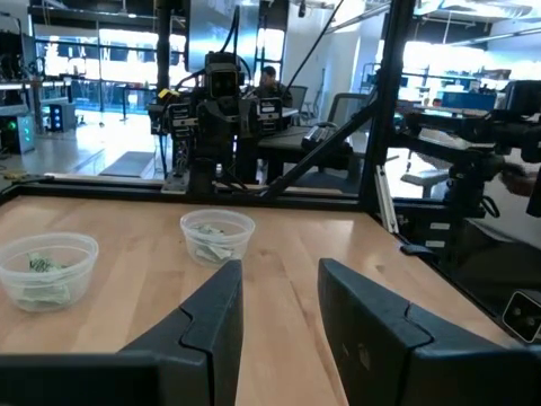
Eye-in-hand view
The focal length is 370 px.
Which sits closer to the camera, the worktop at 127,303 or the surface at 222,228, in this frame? the worktop at 127,303
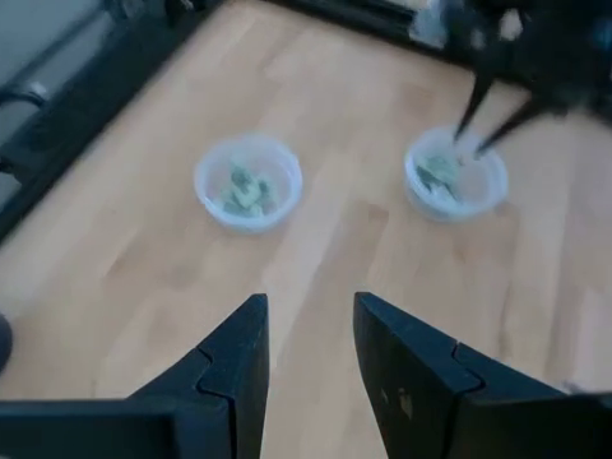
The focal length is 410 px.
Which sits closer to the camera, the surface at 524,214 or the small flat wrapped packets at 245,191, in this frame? the small flat wrapped packets at 245,191
